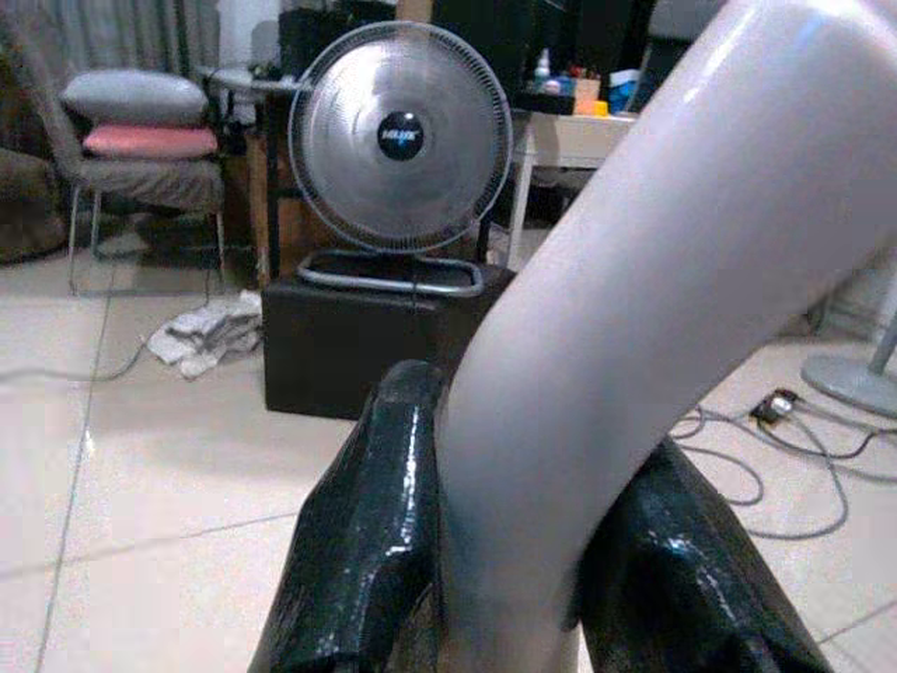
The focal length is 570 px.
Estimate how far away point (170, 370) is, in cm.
126.8
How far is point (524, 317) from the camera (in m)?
0.061
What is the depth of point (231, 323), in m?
1.337
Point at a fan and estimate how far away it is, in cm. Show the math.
Location: (400, 115)
Endpoints: (291, 147), (507, 165)
Size in the image = sqrt((507 - 291)**2 + (165 - 147)**2) = 217 px
Actual size ~ 40.4 cm
Depth = focal length * actual size / size in the image = 570 * 40.4 / 217 = 106.1 cm
